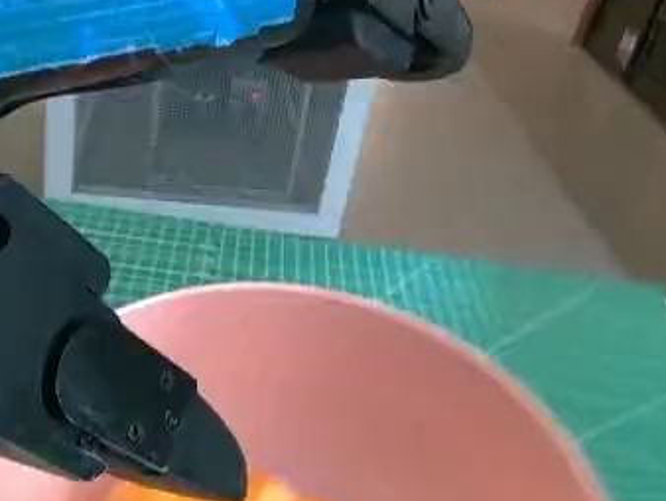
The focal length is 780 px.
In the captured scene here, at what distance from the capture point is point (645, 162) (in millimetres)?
2395

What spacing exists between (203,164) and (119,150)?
0.158m

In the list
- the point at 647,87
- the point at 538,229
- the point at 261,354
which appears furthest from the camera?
the point at 647,87

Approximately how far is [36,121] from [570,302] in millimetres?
1521

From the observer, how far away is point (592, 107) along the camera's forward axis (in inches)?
106.16

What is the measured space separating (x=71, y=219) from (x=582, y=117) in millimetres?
2394

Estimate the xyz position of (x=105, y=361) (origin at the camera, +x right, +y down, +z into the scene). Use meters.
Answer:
(-0.027, 0.013, 0.094)

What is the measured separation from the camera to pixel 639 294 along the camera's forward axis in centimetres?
54.2

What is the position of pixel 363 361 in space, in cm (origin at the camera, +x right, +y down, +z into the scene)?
(1.2, 4.4, 31.7)

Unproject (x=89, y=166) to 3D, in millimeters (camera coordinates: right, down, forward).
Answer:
(-458, -157, 1426)

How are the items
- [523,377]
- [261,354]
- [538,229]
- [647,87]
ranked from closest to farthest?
[261,354], [523,377], [538,229], [647,87]

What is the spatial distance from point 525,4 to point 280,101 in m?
2.660

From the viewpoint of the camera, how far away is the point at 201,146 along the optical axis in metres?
1.408

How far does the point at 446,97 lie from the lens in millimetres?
2494

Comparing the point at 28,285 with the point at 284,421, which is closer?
the point at 28,285

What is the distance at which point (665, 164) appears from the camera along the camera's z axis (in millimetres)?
2408

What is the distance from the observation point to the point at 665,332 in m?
0.511

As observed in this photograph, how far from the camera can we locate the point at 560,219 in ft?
6.500

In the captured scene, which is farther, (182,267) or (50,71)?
(182,267)

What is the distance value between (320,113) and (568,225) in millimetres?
845

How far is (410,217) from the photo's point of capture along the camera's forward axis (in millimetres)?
1839

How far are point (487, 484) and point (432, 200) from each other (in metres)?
1.657

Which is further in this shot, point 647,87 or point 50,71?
point 647,87
